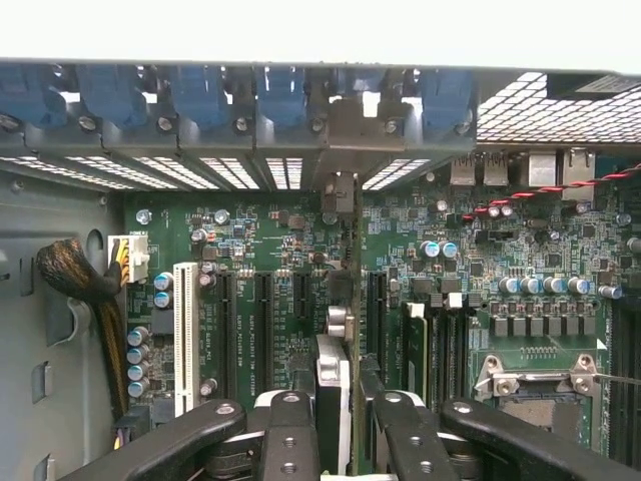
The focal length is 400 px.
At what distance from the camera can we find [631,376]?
22.7 cm

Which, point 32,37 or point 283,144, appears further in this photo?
point 283,144

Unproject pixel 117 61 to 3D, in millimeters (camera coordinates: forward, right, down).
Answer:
(66, -34, -31)

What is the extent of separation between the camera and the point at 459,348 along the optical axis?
219 mm

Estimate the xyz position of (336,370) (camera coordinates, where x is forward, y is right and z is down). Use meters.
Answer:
(0.140, 0.006, 0.044)

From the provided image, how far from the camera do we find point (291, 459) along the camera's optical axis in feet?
0.245

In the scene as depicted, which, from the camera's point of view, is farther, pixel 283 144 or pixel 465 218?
pixel 465 218

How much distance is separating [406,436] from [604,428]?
0.216 m

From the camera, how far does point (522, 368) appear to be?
0.224 m

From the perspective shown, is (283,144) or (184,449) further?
(283,144)

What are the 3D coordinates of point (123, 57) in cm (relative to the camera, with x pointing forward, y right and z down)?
(6.5, -3.3, -3.1)

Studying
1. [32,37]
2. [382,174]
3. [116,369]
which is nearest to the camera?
[32,37]

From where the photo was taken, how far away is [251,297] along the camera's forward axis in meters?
0.216

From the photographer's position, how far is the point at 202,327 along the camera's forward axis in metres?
0.215

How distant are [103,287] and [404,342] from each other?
0.150 meters

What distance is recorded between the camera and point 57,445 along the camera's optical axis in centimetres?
16.5

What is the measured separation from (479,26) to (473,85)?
0.031m

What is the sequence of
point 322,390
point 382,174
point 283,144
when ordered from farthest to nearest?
point 382,174
point 322,390
point 283,144

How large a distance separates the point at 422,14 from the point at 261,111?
0.045 m

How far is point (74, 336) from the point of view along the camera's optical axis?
0.543 ft

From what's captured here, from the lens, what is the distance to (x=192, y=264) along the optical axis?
20.4 centimetres

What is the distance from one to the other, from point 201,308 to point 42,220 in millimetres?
87

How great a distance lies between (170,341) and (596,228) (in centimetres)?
24.9
